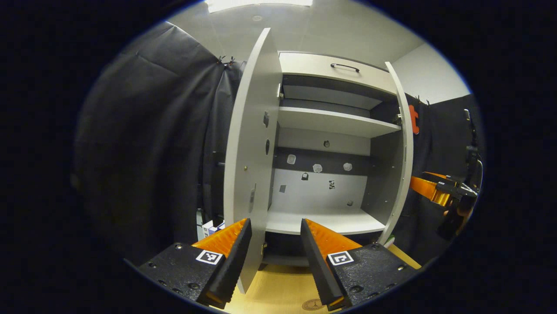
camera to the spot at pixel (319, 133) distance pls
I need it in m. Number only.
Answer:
0.657
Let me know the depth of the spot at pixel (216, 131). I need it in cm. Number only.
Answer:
69.3
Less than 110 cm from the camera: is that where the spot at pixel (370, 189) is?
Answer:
Yes
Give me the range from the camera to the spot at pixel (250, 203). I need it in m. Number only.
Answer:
0.223
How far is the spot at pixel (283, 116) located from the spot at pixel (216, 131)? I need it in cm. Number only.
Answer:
40.7
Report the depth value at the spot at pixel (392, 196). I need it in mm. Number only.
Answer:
368
